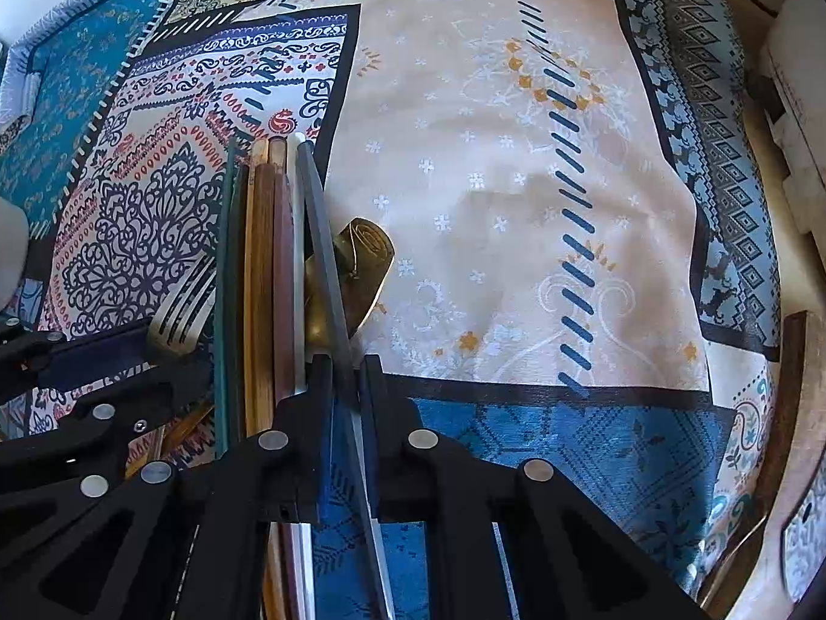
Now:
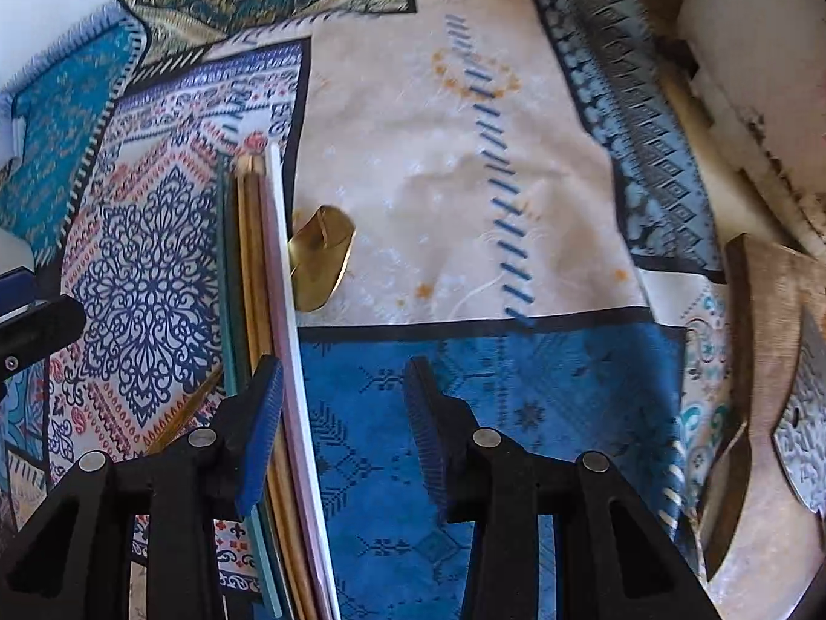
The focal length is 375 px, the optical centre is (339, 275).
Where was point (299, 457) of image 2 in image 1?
hidden
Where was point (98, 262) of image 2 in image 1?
[91, 246]
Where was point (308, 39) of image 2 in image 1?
[357, 8]
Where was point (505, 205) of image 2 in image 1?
[577, 245]
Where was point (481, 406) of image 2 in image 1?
hidden
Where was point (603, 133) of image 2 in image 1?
[686, 170]
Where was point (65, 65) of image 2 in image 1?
[86, 19]
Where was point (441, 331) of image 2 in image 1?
[482, 393]
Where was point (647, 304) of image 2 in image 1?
[709, 386]
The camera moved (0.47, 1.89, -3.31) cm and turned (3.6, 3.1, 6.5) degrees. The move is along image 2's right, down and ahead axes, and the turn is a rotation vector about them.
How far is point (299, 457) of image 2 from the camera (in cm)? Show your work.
In image 1: hidden, so can't triangulate
Depth: about 13.5 cm
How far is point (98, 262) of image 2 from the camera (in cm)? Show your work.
In image 1: (91, 246)
Lens distortion: too large to triangulate
Depth: about 20.0 cm
